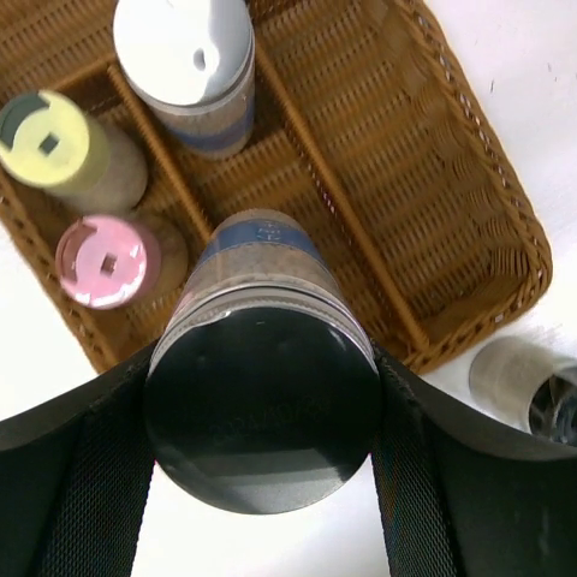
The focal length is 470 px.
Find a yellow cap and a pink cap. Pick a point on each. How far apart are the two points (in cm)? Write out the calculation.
Yellow cap: pixel (47, 141), depth ~ 23.4 cm
Pink cap: pixel (108, 257), depth ~ 23.9 cm
Difference in the image plane ~ 6.5 cm
Depth difference = 23.9 - 23.4 = 0.5 cm
Straight-line distance = sqrt(difference in the image plane**2 + depth difference**2) = sqrt(6.5**2 + 0.5**2) = 6.5 cm
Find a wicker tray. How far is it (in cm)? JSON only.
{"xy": [375, 147], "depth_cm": 34.8}
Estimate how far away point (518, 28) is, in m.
0.35
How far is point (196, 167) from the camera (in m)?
0.34
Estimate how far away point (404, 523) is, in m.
0.10
